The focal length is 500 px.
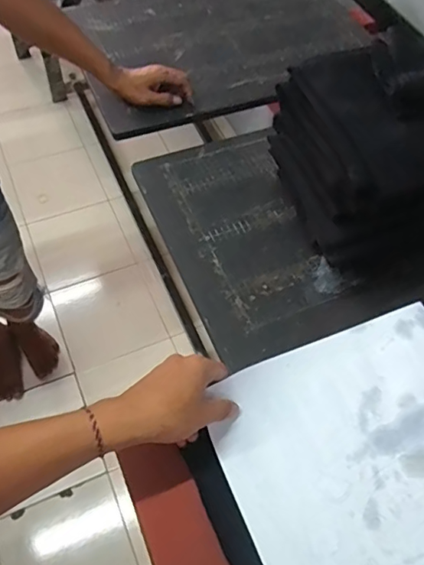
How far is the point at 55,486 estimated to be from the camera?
4.187 ft

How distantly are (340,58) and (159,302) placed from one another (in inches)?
41.85

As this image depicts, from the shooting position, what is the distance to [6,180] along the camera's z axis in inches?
69.17

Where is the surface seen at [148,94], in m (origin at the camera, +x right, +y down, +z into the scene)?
(-0.105, -0.315, 0.830)

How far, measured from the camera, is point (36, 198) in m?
1.73

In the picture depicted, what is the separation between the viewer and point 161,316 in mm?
1541

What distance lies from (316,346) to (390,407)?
0.319ft

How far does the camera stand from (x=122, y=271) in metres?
1.60

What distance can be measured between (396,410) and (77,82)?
1.76 meters

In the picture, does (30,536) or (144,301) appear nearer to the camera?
(30,536)

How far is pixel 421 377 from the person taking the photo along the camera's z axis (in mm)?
543

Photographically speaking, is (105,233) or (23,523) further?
(105,233)

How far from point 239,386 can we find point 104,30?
2.513 feet

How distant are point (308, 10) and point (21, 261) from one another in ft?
2.52

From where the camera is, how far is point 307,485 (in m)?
0.49

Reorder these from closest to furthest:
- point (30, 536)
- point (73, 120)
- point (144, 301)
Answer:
point (30, 536), point (144, 301), point (73, 120)

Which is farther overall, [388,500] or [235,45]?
[235,45]

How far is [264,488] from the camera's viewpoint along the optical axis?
484mm

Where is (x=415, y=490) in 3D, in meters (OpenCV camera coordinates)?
(0.195, 0.200, 0.486)

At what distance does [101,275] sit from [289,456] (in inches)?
47.95

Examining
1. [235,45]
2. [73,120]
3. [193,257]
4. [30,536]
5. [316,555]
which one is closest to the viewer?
[316,555]

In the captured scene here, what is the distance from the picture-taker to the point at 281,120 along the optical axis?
0.66m

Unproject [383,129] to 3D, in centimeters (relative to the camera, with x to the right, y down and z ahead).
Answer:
(18.9, -17.0, 55.2)
